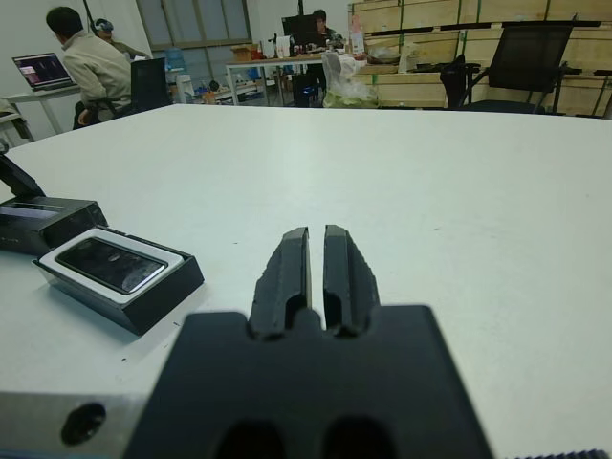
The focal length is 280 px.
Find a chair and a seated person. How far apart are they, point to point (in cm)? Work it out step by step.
Chair: at (531, 62), depth ≈ 173.5 cm
Seated person: at (90, 62), depth ≈ 177.0 cm
Difference across the image ≈ 279.0 cm
Depth difference = 177.0 − 173.5 = 3.5 cm
Total distance = √(difference across the image² + depth difference²) = √(279.0² + 3.5²) = 279.0 cm
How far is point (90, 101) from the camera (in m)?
1.89
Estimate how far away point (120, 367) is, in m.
0.14
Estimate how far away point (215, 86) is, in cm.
445.0
